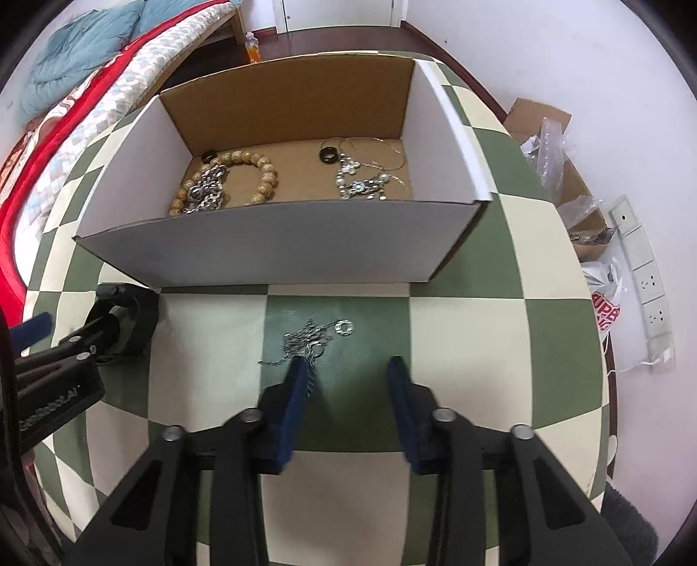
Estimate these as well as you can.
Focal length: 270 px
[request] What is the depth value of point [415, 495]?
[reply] 0.108 m
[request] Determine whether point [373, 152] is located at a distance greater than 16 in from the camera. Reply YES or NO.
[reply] NO
